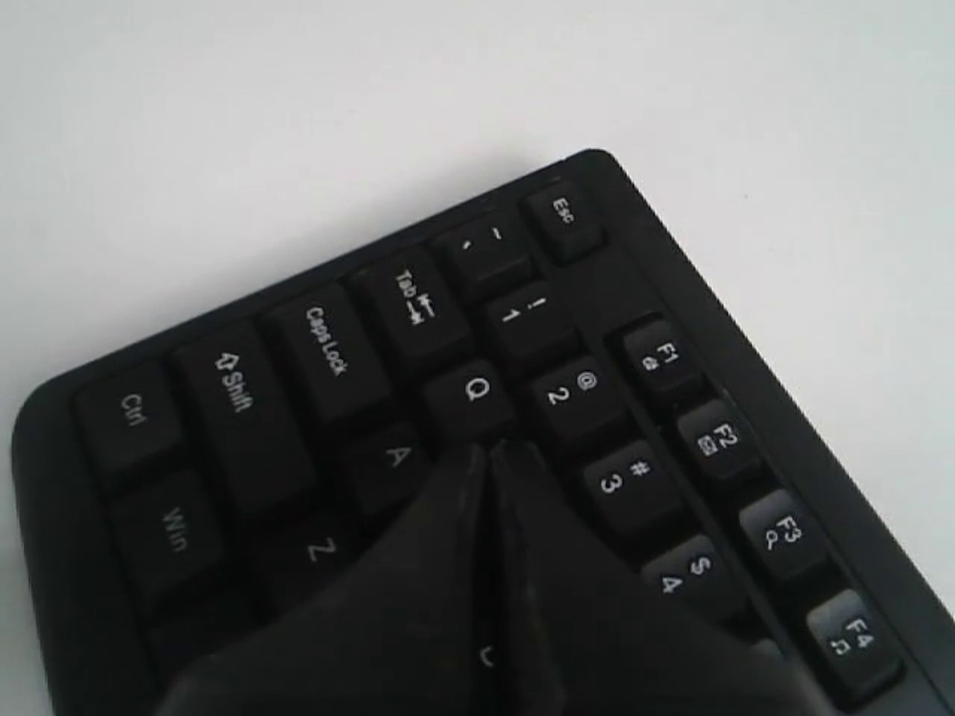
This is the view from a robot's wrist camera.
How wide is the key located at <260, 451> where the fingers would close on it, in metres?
0.015
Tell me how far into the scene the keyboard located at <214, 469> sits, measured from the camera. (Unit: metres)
0.136
